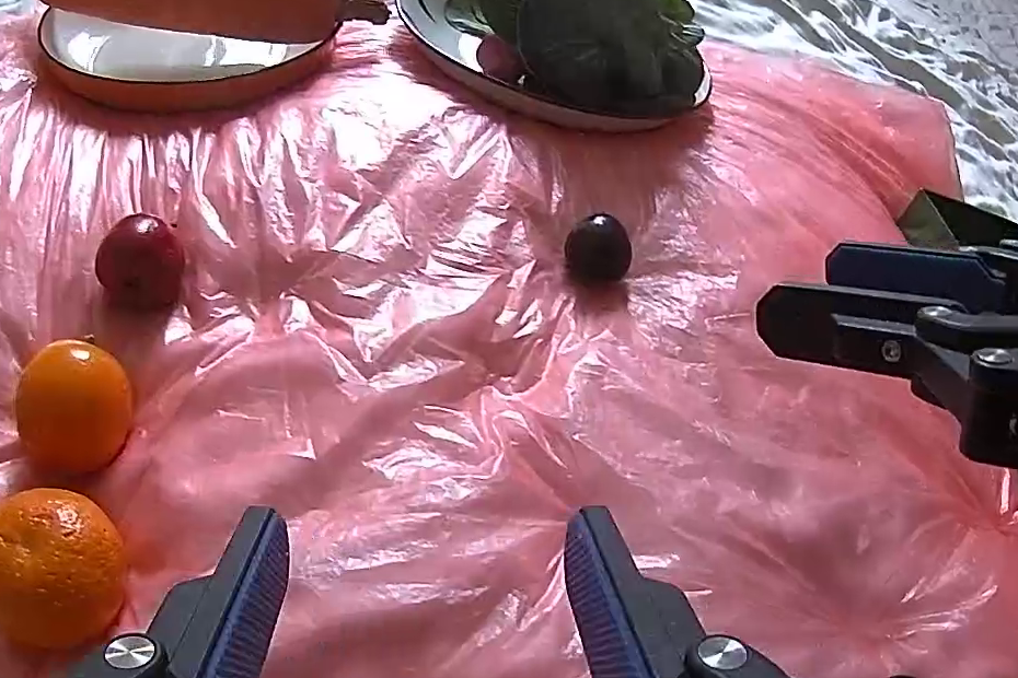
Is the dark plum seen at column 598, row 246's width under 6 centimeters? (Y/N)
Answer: Y.
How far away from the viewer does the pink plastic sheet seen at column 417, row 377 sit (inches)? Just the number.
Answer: 8.3
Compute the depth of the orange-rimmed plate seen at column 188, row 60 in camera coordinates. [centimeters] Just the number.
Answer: 30.9
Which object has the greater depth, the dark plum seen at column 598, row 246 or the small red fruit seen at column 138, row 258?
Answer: dark plum
